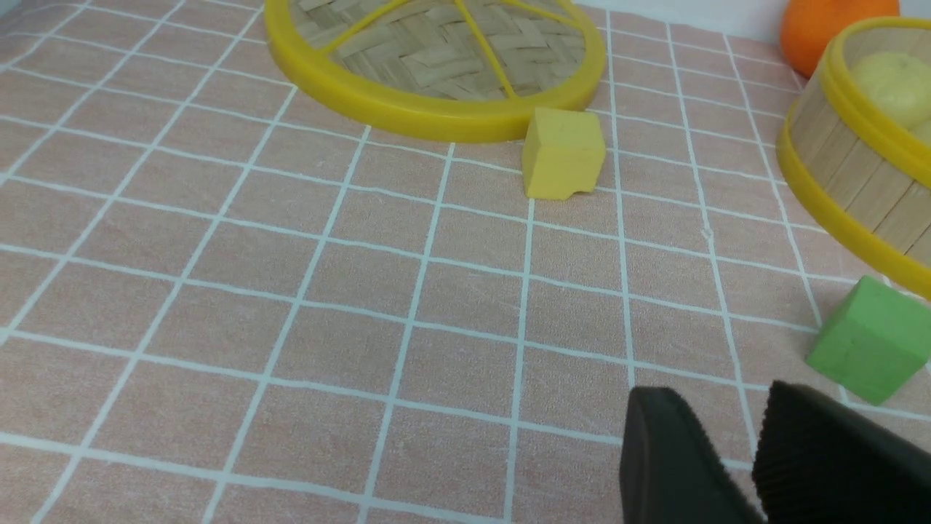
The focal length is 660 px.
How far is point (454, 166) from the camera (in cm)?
35.6
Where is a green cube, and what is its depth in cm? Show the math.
Location: (869, 340)
Opposite edges: (847, 390), (905, 295)
Size in pixels = √((905 - 847)² + (390 - 295)²) = 111 px
Actual size ≈ 4.8 cm
Distance from the camera = focal length × actual size / size in pixels = 660 × 4.8 / 111 = 28.5 cm
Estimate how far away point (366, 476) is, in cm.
22.5
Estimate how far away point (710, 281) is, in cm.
32.7
